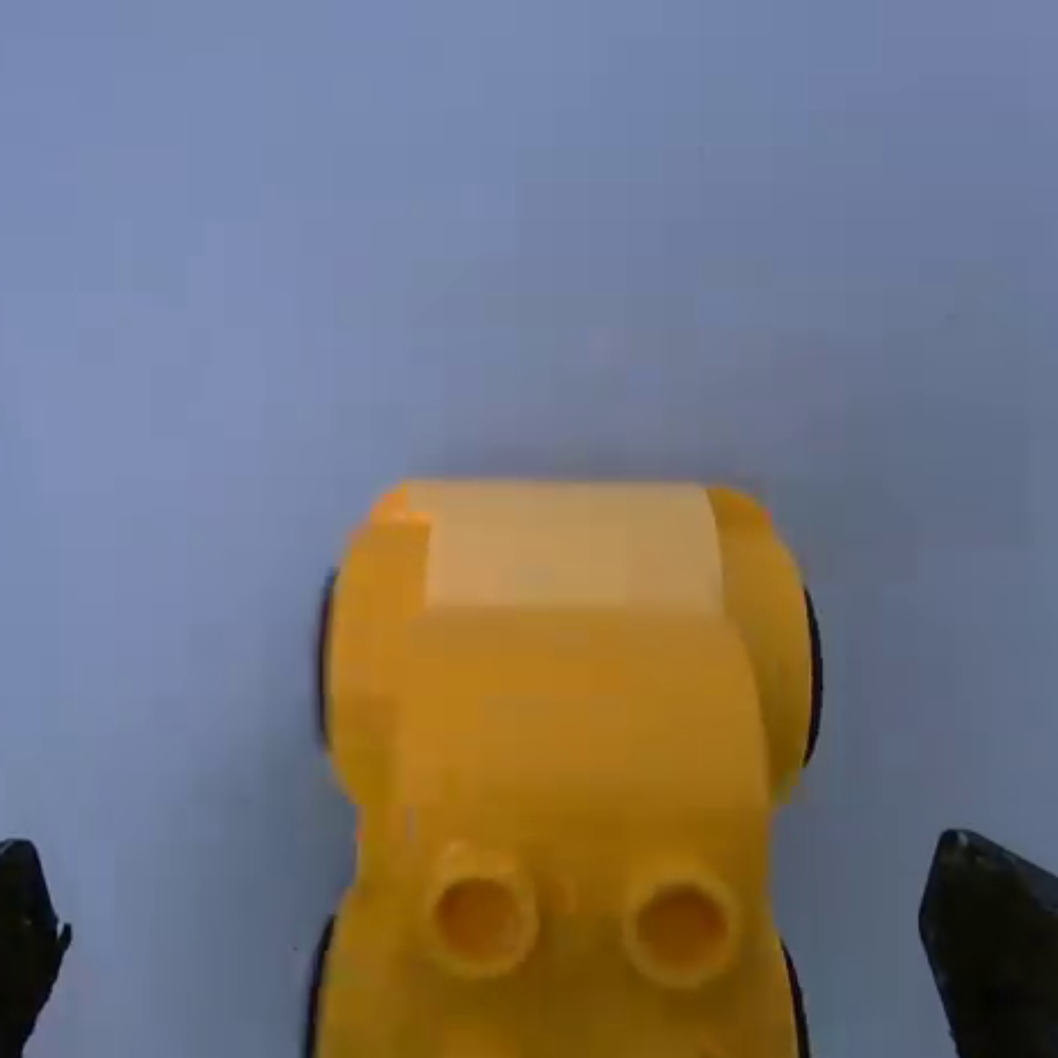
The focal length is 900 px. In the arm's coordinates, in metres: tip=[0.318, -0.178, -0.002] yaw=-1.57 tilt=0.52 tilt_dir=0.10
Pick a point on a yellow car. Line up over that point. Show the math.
Yellow car: at (595, 981)
Where the gripper would land: (489, 887)
Error right in the picture ≈ 0.010 m
Error up in the picture ≈ -0.003 m
Picture right, in the arm's axes = (cos(yaw), sin(yaw)) = (cos(-1.57), sin(-1.57)) = (0.001, -1.000)
Picture up, in the arm's axes = (-sin(yaw), cos(yaw)) = (1.000, 0.001)
Move = error right × picture right + error up × picture up = 0.010 × (0.001, -1.000) + (-0.003) × (1.000, 0.001) = (-0.003, -0.010) m
New position = tip + move = (0.318, -0.178) + (-0.003, -0.010) = (0.315, -0.188) m
Distance to move = √((-0.003)² + (-0.010)²) = 0.010 m
Lined up to begin with (within 0.02 m)? 0.010 < 0.02, so yes
